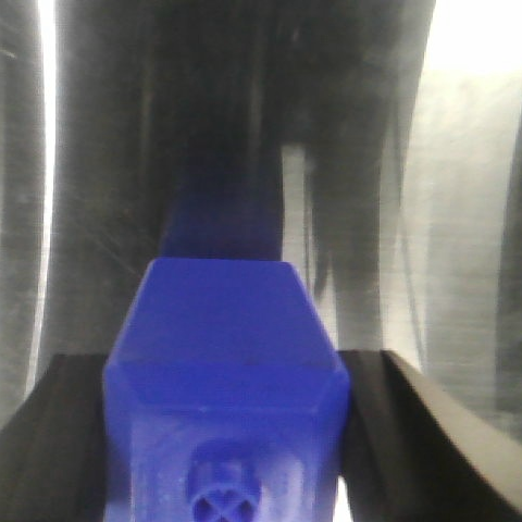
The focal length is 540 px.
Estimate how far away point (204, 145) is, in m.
0.170
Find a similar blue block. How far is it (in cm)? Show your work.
Location: (227, 383)
Edges: (104, 389), (348, 389)
Apparent size = 348 - 104 = 244 px
True size: about 4.0 cm
Distance from the camera = focal length * true size / apparent size = 540 * 4.0 / 244 = 8.9 cm
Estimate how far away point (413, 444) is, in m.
0.083
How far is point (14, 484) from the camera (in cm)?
7.1
